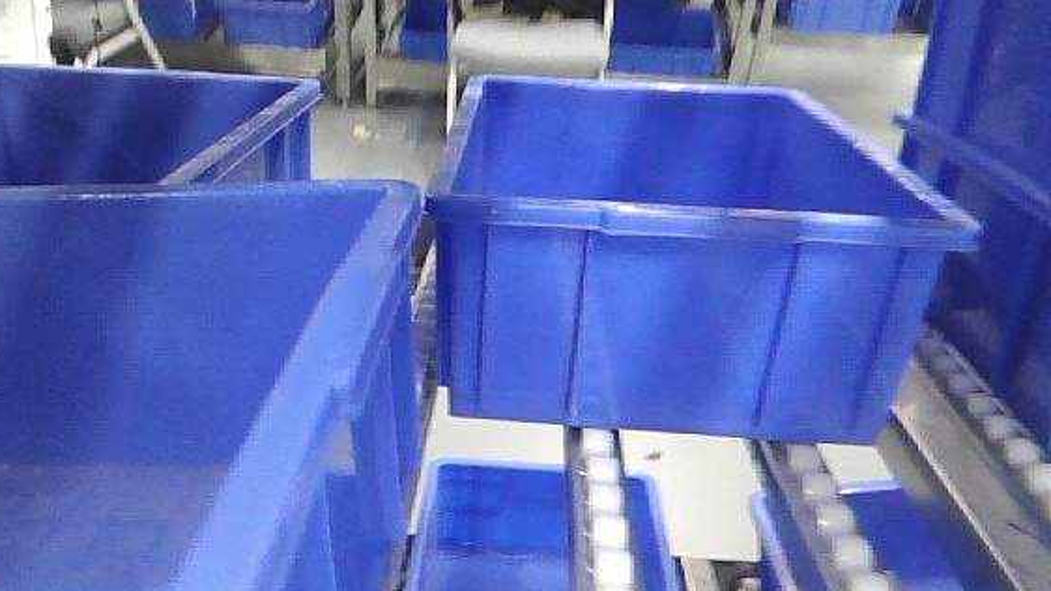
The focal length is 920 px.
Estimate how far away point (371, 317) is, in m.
0.323
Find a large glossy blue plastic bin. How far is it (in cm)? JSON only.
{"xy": [717, 260], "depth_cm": 58.9}
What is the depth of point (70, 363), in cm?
53.5
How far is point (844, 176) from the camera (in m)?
0.756
